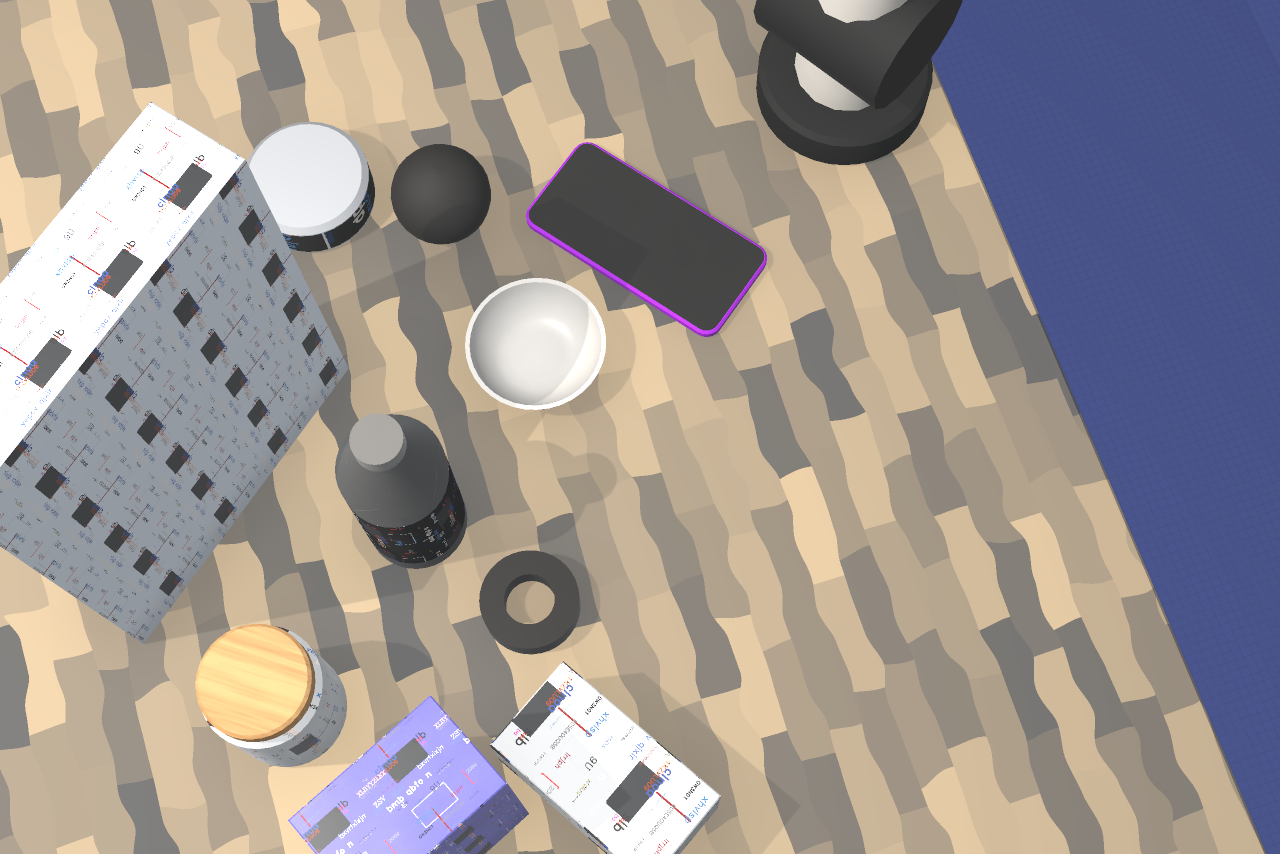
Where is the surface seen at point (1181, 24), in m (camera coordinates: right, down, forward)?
(0.641, -0.477, 2.035)

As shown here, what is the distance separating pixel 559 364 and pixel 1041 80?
3.544 feet

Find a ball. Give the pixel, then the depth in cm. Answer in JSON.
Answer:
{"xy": [440, 194], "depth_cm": 111.7}

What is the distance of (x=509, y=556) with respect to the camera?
1.09 meters

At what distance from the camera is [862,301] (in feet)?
3.80

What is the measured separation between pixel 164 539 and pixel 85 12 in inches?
17.12

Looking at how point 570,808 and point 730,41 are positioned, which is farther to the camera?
point 730,41

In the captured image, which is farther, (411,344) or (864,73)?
(411,344)

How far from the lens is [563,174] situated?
118.2cm

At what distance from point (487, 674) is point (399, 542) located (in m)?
0.11

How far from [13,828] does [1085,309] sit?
1294 millimetres

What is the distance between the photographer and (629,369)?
3.756 feet

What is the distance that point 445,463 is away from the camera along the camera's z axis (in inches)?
39.39

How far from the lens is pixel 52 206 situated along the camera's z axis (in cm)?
118.7

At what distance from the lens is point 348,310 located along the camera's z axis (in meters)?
1.16

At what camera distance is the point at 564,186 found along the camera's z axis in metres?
1.18

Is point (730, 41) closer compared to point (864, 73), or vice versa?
point (864, 73)

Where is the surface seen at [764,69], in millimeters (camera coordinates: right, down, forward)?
(85, -244, 1175)
